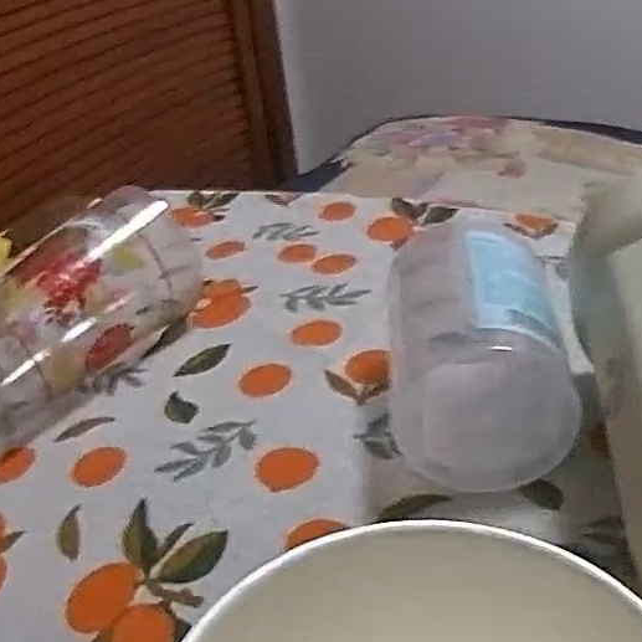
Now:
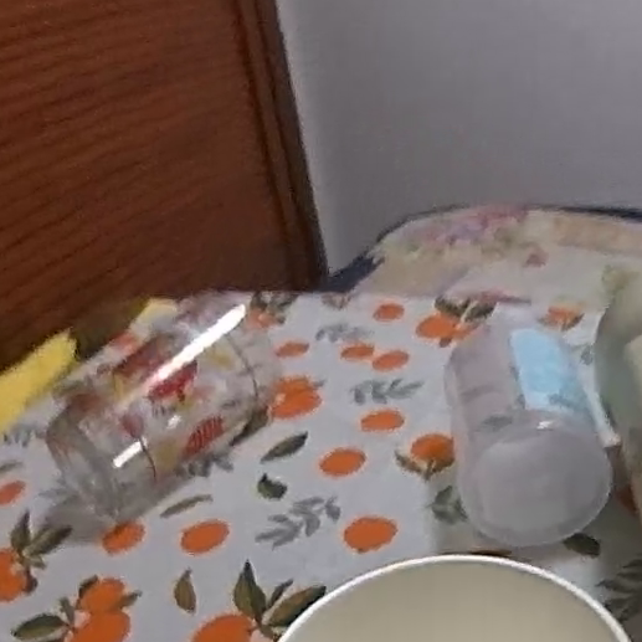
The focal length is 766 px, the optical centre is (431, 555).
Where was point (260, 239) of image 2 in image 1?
[223, 138]
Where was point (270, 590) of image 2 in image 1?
[164, 534]
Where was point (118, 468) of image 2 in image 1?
[9, 384]
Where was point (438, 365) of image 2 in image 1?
[385, 270]
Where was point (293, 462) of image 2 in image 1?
[209, 379]
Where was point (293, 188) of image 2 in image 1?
[262, 88]
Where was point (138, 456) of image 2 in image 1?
[32, 370]
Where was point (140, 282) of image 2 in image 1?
[91, 181]
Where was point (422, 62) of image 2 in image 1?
out of view
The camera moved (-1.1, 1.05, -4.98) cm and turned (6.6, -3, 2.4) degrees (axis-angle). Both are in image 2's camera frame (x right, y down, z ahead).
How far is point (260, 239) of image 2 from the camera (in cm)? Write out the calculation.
Match in image 1: (223, 138)
Lens distortion: too large to triangulate
Depth: about 122.9 cm
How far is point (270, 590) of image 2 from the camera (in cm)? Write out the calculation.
Match in image 1: (164, 534)
Lens distortion: too large to triangulate
Depth: about 28.3 cm
